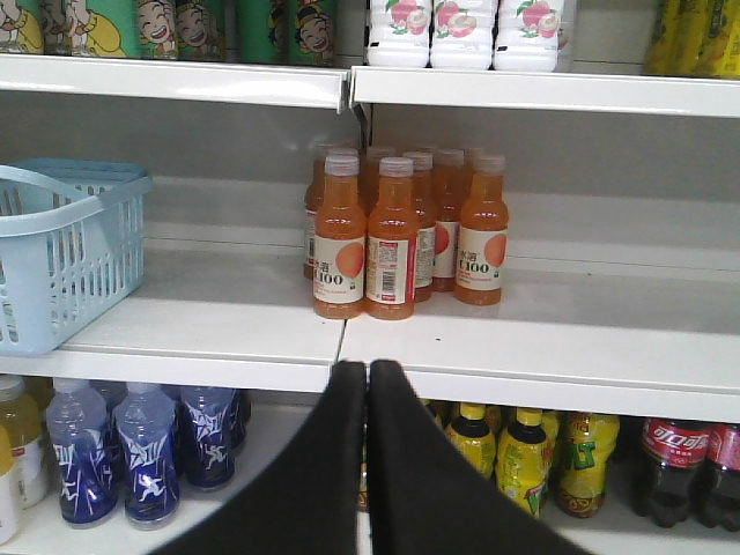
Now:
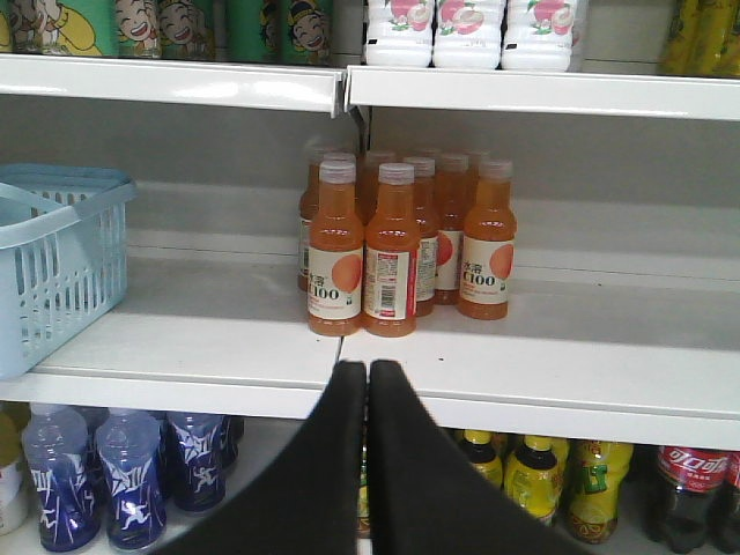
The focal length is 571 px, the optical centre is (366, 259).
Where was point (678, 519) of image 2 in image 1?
[662, 494]
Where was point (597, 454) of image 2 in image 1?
[585, 432]
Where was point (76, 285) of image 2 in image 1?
[99, 270]
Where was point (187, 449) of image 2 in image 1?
[200, 427]
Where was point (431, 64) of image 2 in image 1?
[429, 64]
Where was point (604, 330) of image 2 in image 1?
[591, 314]
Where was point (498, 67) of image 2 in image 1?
[490, 68]
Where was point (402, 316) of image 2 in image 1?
[402, 300]
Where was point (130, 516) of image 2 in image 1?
[146, 489]
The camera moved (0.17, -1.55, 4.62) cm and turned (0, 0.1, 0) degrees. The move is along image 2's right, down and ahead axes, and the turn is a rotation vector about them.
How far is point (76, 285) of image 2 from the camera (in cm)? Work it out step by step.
Match in image 1: (99, 270)
Lens distortion: small
Corrected for the turn = (99, 270) rotated by (0, -0.1, 0) degrees = (98, 270)
Parallax in x = 98 − 76 = 22 px
Pixels from centre = 98 − 366 = -268 px
Depth = (focal length × move right − pixels from centre × move ahead) ÷ parallax = (571 × 0.17 − (-268) × 4.62) ÷ 22 = (97.07 − (-1238.16)) ÷ 22 = 1335.23 ÷ 22 = 60.7 cm
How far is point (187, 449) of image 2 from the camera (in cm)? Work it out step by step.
Match in image 1: (200, 427)
Lens distortion: small
Corrected for the turn = (200, 427) rotated by (0, -0.1, 0) degrees = (199, 427)
Parallax in y = 427 − 449 = -22 px
Pixels from centre = 427 − 259 = 168 px
Depth = (focal length × move down − pixels from centre × move ahead) ÷ parallax = (571 × (-1.55) − 168 × 4.62) ÷ (-22) = (-885.05 − 776.16) ÷ (-22) = -1661.21 ÷ (-22) = 75.5 cm
